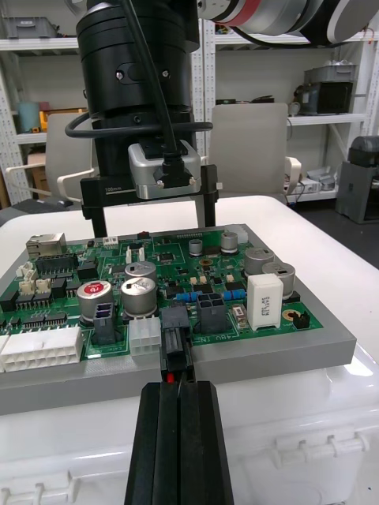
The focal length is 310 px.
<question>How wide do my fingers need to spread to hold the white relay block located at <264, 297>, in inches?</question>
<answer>0.6 inches</answer>
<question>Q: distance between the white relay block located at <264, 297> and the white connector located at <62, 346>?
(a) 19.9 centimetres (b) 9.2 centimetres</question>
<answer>b</answer>
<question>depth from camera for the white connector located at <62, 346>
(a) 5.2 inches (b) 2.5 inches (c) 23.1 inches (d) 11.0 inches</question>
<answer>a</answer>
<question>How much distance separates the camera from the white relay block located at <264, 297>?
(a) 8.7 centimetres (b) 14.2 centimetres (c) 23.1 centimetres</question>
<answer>b</answer>
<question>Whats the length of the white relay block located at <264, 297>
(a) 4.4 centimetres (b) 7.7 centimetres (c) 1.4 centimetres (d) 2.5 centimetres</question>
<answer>d</answer>
